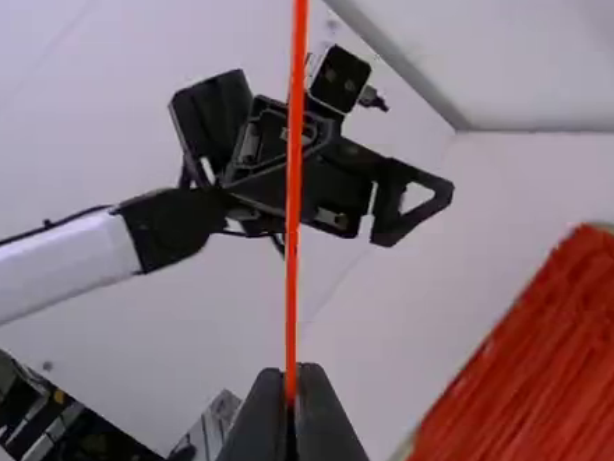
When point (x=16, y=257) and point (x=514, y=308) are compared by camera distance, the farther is point (x=514, y=308).
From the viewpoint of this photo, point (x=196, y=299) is 36.3 inches away.
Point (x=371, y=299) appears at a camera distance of 33.4 inches.
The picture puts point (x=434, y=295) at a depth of 28.6 inches.
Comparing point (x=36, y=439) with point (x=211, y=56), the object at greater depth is point (x=36, y=439).
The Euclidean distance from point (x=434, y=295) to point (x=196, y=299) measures 15.9 inches.
